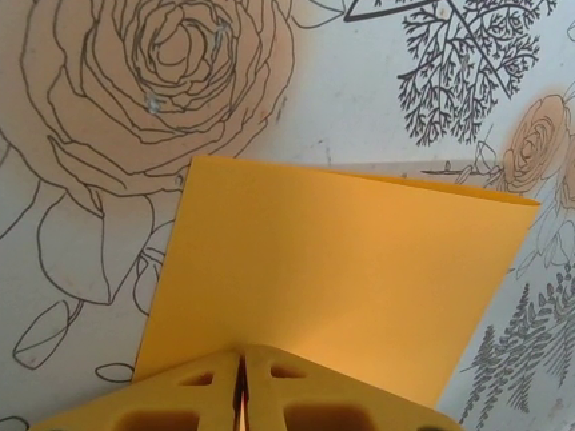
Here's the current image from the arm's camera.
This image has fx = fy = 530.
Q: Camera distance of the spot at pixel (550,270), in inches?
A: 7.2 in
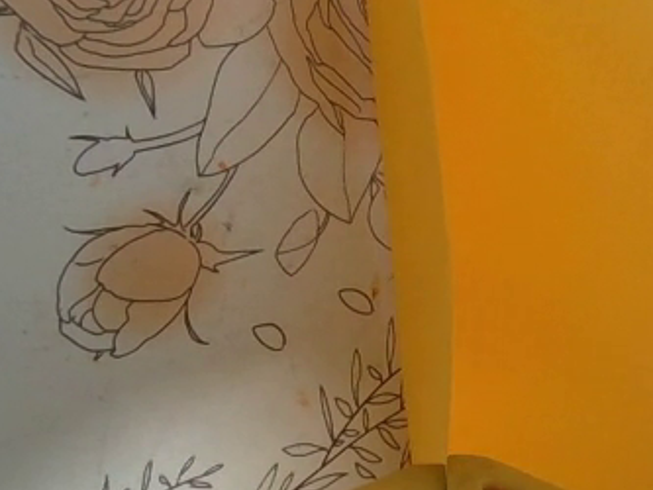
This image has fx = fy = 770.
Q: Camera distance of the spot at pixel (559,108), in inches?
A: 3.8 in
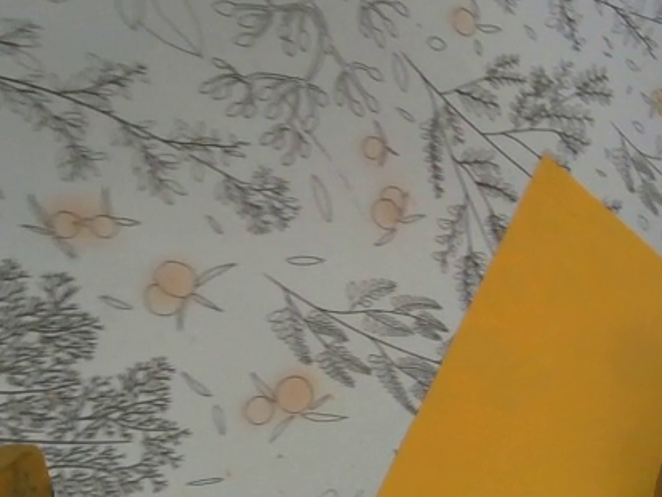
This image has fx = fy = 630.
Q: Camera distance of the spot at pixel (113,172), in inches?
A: 6.3 in
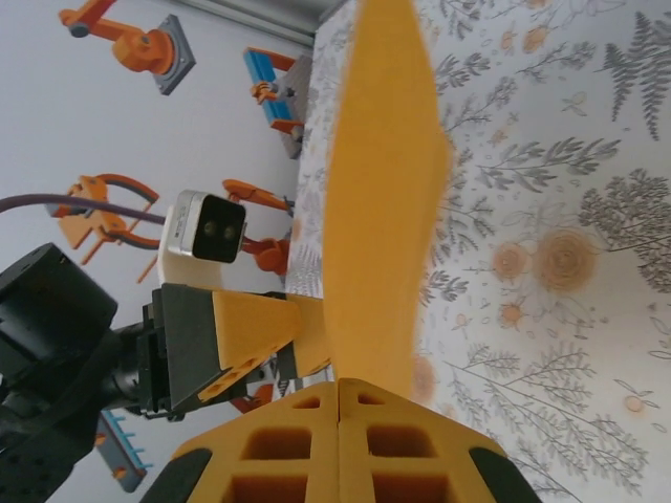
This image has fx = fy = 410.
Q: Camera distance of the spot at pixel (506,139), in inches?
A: 12.2 in
